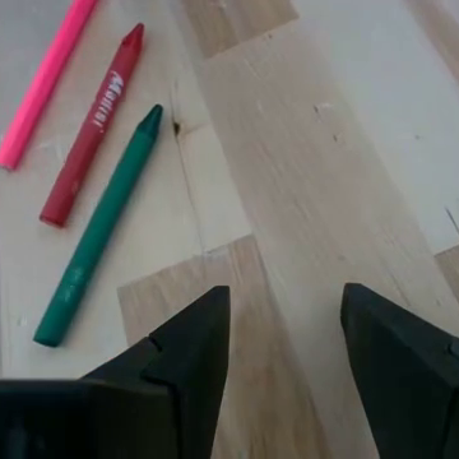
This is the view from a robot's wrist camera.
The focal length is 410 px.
From the wrist camera, does the green marker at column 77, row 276 show up left or right of the gripper?
Answer:
left
Need the left-right offset of the red crayon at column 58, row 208 wrt the fingertips. (in m) Number only. Positive means right.
Answer:
-0.076
How far does the hand have to reach forward to get level with the green marker (m)? Number only.
Answer:
0.020
Should the arm shift up or down, in the image from its camera, to be aimed at the red crayon?
Answer:
up
How far forward until the jaws are level with the red crayon (m)? Number only.
Answer:
0.039
